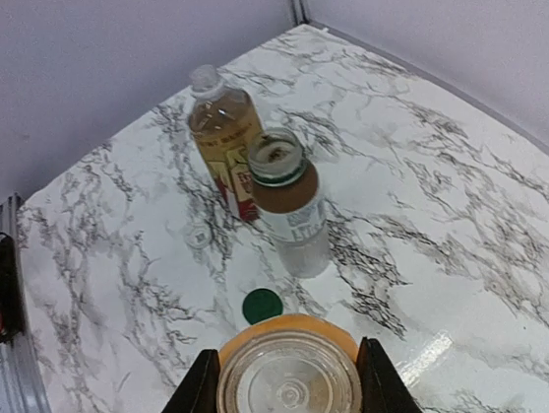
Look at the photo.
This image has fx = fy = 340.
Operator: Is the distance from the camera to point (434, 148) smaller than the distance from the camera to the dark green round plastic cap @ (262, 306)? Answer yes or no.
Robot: no
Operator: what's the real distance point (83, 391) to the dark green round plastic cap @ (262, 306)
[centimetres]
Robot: 24.1 cm
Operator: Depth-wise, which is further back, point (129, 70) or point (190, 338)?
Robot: point (129, 70)
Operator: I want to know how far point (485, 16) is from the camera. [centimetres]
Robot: 34.4 cm
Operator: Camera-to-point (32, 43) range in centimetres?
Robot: 41.9 cm
